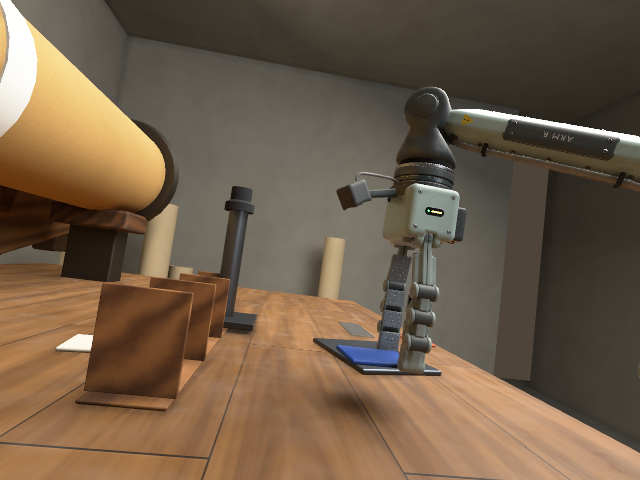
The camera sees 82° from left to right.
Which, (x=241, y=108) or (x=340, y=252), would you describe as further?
(x=241, y=108)

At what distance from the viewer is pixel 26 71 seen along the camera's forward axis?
556 millimetres

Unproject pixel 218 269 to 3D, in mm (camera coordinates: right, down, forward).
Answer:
(-919, 267, 3341)

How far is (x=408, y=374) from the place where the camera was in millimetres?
502

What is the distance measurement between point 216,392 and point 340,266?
2765 mm

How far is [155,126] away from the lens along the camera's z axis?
335.0cm

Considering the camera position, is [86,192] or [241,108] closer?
[86,192]

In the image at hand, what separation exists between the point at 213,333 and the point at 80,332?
17.5 centimetres

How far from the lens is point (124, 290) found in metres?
0.313

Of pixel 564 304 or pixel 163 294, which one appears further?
pixel 564 304

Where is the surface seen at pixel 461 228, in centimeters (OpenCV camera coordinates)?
(14.8, -1.2, 38.6)

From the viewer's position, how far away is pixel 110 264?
112.2 cm

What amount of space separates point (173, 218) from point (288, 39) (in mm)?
1777

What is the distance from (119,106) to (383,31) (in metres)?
2.380

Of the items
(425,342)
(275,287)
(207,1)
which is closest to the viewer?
(425,342)

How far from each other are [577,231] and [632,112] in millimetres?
1124

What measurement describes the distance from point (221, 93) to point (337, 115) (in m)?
1.104

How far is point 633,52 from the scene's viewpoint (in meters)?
2.708

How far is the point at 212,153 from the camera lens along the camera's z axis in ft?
11.138

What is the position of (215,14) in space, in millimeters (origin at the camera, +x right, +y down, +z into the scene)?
(-823, -1777, 2908)

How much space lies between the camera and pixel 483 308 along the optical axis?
3.607 metres

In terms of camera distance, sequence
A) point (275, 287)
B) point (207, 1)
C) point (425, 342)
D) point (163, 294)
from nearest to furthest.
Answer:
point (163, 294) < point (425, 342) < point (207, 1) < point (275, 287)

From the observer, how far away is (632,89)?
10.392ft
